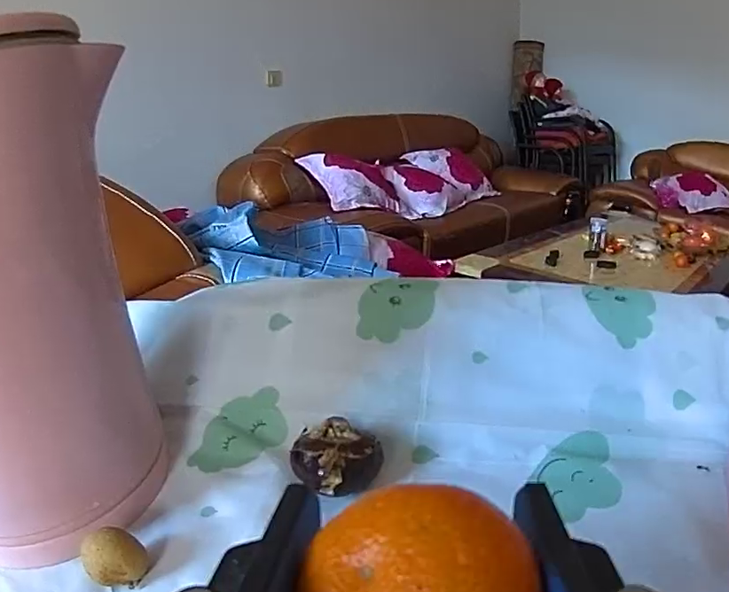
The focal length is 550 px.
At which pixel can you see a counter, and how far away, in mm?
[520,375], 285 mm

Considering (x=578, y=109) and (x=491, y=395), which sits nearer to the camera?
(x=491, y=395)

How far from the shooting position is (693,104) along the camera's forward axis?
3.402 meters

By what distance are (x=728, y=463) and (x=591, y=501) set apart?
0.084 metres

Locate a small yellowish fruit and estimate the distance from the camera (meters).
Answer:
[113, 556], 0.182 meters

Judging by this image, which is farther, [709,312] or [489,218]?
[489,218]

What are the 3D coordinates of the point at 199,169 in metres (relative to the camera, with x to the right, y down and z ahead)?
(-0.806, -0.627, 2.531)

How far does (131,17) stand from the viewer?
2.073m

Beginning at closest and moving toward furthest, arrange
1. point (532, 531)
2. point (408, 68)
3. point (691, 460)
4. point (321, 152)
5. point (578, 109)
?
point (532, 531) → point (691, 460) → point (321, 152) → point (408, 68) → point (578, 109)

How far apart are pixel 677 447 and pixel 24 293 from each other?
0.321 m

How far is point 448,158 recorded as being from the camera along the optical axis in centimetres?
302.5

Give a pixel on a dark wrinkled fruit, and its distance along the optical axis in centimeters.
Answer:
(337, 455), 23.7 centimeters

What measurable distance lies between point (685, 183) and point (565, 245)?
1.842m

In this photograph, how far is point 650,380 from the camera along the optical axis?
10.59 inches

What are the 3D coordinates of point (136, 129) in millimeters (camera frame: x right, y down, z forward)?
(-1043, -774, 2245)

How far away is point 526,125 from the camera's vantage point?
390.6cm

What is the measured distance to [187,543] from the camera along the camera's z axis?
0.211 metres

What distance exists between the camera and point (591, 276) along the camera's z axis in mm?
1509

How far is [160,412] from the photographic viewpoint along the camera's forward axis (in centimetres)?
30.6

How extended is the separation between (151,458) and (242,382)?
2.90 inches
